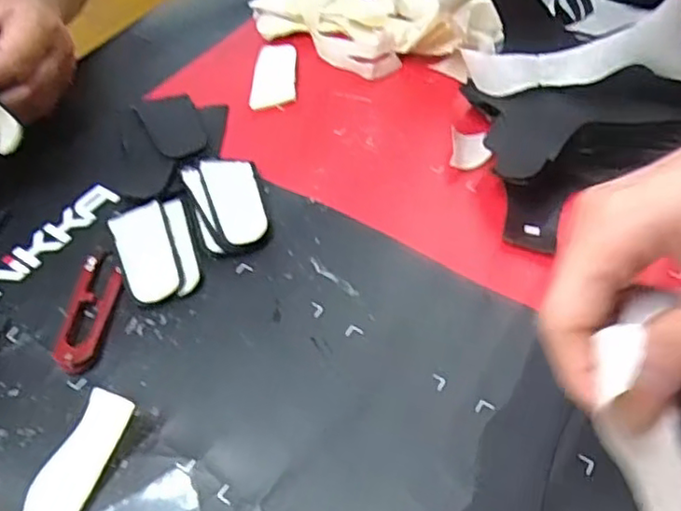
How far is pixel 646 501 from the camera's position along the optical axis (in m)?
0.207

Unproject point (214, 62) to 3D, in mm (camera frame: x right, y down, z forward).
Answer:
(-91, -138, 472)

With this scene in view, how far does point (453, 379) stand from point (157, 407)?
0.452ft

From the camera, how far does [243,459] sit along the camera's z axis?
0.287 metres

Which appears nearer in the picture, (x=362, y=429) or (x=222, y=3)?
(x=362, y=429)

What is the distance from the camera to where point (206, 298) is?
0.338 metres

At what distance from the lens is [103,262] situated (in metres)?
0.356

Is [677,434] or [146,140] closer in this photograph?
[677,434]

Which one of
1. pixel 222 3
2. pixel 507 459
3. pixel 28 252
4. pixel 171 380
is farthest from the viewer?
pixel 222 3

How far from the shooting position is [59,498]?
0.269m

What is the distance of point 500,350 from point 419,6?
0.300 meters

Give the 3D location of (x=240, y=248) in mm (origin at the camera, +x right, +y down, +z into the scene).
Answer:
(-54, -4, 355)

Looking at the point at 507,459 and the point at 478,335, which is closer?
the point at 507,459

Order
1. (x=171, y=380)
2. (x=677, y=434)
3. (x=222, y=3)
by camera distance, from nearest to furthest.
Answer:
1. (x=677, y=434)
2. (x=171, y=380)
3. (x=222, y=3)

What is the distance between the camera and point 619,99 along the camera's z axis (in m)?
0.374

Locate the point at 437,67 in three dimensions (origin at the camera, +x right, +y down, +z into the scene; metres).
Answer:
(0.067, -0.130, 0.456)

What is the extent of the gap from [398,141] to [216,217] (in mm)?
124

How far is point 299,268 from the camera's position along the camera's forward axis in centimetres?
34.9

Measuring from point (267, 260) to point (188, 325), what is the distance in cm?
5.4

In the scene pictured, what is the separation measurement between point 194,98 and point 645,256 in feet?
1.063

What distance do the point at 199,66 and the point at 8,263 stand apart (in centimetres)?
19.2

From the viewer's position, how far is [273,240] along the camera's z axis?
36.2 centimetres

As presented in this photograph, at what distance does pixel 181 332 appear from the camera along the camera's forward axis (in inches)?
12.87
